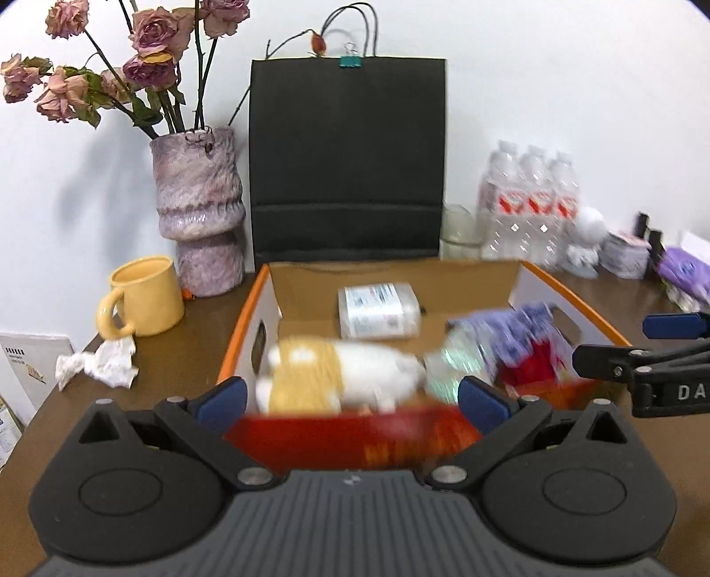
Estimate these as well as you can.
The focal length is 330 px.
[request] Give an estimate of the distance between the black paper bag at (346,164) and the yellow mug at (147,298).
[reply] 29.7 cm
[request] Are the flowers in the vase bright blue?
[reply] No, they're a faded, dusty pink.
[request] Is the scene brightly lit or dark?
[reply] The scene is brightly lit, with a pale wall behind the objects.
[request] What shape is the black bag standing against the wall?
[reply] The black bag is an upright rectangle.
[request] i need the depth for the vase at (200,209)
[reply] 39.2 cm
[request] If I'm looking through this camera, how far away is the open cardboard box at (249,311)?
[reply] 27.5 cm
[request] What is the distance between the camera and the black paper bag at (346,164)?
[reply] 39.4 cm
